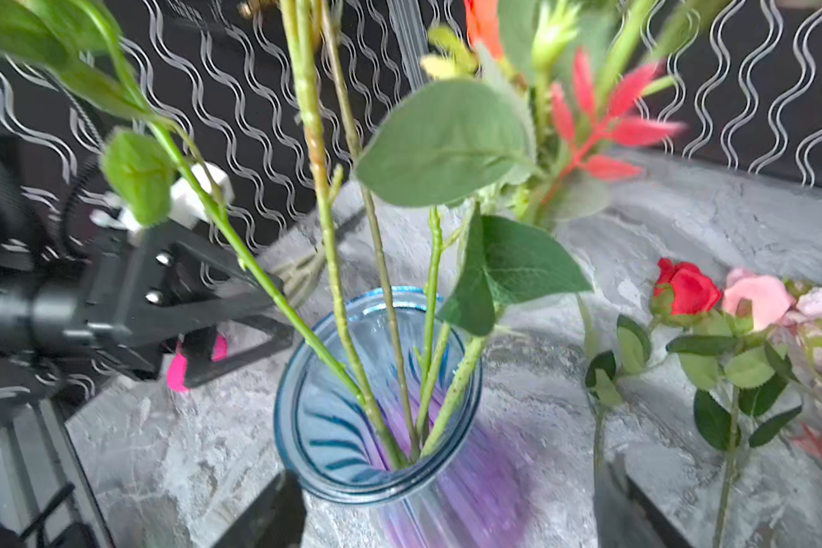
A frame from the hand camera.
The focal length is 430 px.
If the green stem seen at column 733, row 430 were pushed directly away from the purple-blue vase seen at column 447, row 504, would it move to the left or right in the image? right
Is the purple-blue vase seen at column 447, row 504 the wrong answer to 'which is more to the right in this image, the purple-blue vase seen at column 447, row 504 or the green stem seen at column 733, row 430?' yes
